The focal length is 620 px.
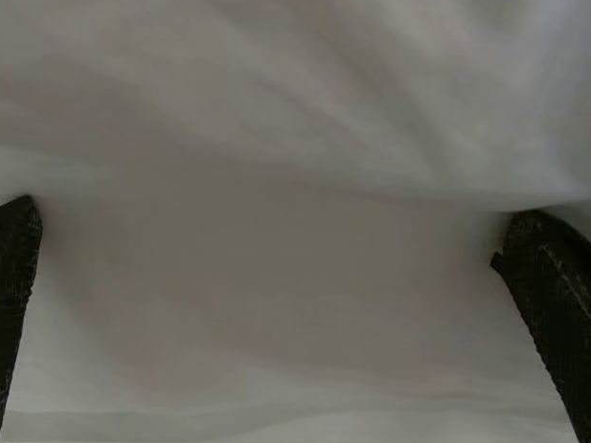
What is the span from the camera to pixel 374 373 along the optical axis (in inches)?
5.24

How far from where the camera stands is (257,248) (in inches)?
4.75

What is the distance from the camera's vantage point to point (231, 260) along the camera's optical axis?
120 millimetres

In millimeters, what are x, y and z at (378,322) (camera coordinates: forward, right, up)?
(127, 16, -21)

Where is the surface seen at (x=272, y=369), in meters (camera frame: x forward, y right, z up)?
(0.129, -0.005, -0.032)

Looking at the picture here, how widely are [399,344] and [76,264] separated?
68 mm

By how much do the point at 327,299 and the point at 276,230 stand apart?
0.056 ft

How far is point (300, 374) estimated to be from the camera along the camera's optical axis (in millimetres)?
131

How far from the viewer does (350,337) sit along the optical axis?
12.8 cm

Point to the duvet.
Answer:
(227,54)

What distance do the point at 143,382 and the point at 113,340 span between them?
0.040 feet

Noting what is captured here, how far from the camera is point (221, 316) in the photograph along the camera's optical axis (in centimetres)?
12.3

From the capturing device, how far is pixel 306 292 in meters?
0.12

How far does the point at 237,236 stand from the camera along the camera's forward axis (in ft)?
0.39
